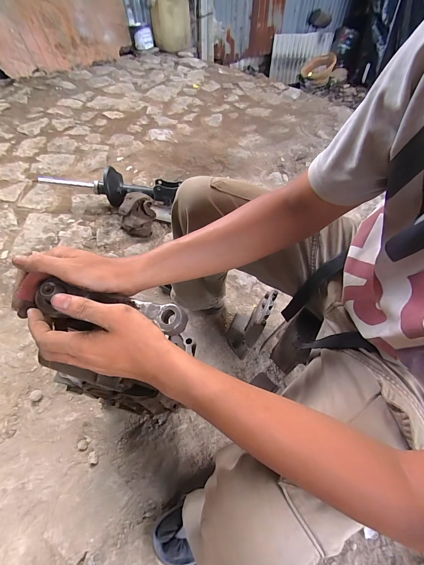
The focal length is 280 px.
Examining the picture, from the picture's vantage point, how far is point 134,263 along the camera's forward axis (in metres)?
0.324

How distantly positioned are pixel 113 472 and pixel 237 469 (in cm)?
52.4

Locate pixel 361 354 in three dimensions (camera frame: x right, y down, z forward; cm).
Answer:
(20.9, 10.1, 38.9)

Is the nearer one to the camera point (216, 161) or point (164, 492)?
point (164, 492)

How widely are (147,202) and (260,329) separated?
708 millimetres

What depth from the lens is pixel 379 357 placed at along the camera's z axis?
1.228 feet

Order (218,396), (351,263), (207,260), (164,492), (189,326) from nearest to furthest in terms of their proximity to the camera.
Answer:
(218,396) → (207,260) → (351,263) → (164,492) → (189,326)

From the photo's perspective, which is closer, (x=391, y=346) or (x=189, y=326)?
(x=391, y=346)

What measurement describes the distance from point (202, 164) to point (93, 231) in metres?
0.691

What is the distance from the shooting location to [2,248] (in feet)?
3.518

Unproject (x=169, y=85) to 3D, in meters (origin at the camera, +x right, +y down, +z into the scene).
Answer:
(-0.304, -1.411, 1.995)

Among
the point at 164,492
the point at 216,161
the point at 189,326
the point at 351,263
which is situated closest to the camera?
the point at 351,263

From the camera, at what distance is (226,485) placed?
273 millimetres

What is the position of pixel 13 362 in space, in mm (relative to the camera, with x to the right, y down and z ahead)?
(-582, 233, 815)

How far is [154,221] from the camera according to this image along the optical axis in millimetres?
1134

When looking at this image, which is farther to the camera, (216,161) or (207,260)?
(216,161)

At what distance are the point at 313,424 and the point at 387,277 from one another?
0.194 meters

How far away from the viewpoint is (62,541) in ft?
1.945

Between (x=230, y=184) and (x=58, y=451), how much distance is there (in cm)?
74.6

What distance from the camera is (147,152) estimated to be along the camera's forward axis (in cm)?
149.7

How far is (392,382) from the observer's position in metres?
0.340

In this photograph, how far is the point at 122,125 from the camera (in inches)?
65.85

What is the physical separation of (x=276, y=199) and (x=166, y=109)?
1.819 meters
